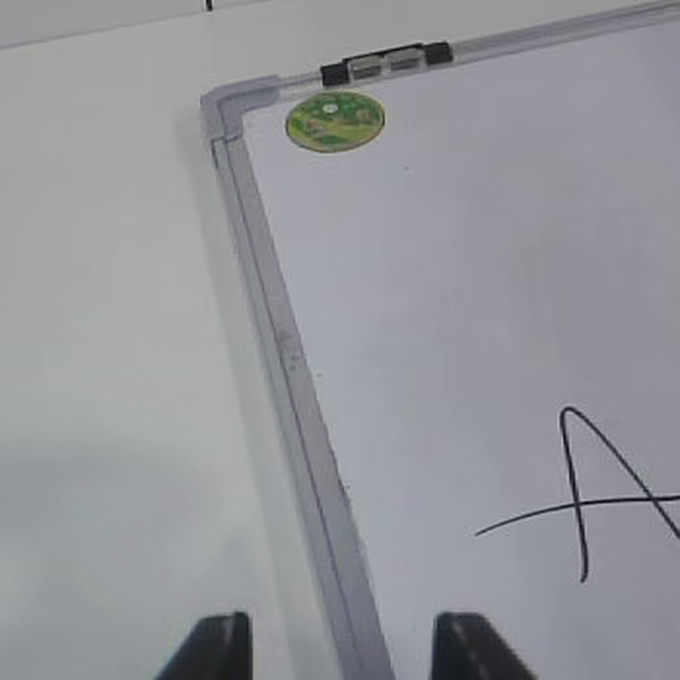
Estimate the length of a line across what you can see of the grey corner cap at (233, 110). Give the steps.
True span ≈ 4.4 cm
Endpoints: (204, 116), (275, 102)
Apparent span = √((275 − 204)² + (116 − 102)²) = 72 px
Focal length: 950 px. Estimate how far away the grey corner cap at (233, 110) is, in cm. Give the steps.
Distance from the camera = focal length × true span ÷ apparent span = 950 × 4.4 ÷ 72 = 58.1 cm
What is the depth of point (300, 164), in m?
0.551
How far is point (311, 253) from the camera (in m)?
0.501
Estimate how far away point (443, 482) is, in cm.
40.4
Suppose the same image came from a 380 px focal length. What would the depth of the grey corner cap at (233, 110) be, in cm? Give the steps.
Distance from the camera = focal length × true span ÷ apparent span = 380 × 4.4 ÷ 72 = 23.2 cm
